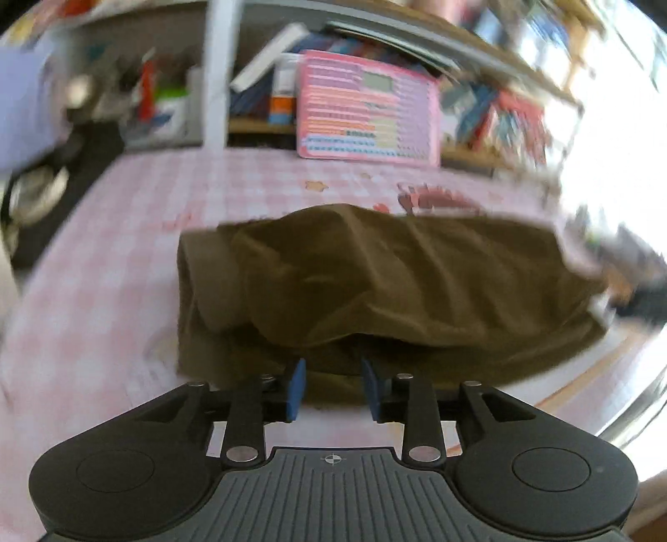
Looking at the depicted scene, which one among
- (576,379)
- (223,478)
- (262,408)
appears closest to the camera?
(223,478)

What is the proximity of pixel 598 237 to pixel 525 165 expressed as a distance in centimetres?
29.4

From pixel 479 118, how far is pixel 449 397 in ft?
2.564

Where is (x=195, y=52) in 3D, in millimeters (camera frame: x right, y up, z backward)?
(-317, 536, -509)

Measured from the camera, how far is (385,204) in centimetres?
42.0

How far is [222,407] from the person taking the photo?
0.085 meters

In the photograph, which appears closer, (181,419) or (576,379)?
(181,419)

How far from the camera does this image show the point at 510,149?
72.5cm

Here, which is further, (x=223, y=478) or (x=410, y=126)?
(x=410, y=126)

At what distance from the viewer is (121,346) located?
0.638ft

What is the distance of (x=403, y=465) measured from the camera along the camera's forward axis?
0.057 meters

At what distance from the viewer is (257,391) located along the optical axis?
8.8 centimetres

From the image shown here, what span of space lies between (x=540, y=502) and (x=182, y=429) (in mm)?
80

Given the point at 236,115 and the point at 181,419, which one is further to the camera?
the point at 236,115

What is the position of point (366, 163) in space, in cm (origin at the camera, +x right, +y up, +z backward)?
(5.8, 22.3, -52.9)

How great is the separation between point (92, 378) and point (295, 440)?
154mm

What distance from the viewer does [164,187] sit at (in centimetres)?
36.5

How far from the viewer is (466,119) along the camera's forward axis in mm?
630

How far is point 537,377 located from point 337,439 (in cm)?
19.8

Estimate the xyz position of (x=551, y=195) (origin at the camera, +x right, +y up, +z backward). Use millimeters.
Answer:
(589, 251, -671)

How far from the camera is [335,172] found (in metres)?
0.471

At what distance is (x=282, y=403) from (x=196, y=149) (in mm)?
534

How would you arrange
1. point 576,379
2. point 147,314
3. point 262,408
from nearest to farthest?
point 262,408
point 147,314
point 576,379
